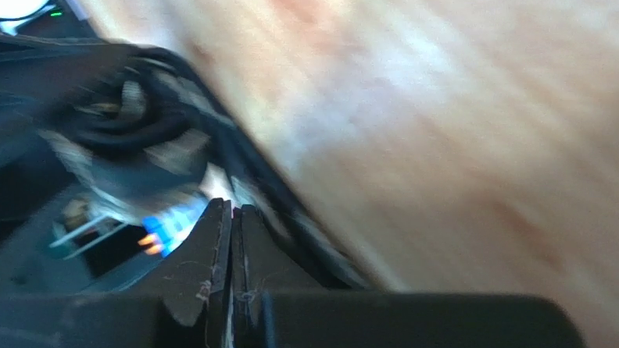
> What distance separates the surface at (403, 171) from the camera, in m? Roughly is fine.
0.08 m
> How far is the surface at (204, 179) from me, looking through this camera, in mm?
166 mm
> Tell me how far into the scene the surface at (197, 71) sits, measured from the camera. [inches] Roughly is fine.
6 in
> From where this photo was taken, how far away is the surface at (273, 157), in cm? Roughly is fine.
14 cm
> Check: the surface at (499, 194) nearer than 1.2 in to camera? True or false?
False
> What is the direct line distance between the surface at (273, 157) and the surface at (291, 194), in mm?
11 mm
